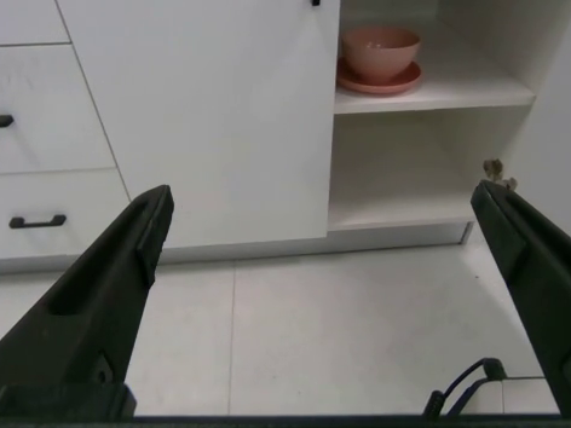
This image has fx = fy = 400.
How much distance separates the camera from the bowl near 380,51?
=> 668 mm
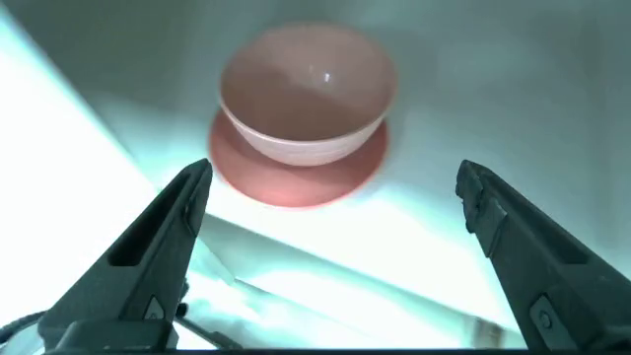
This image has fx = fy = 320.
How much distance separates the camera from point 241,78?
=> 276 mm
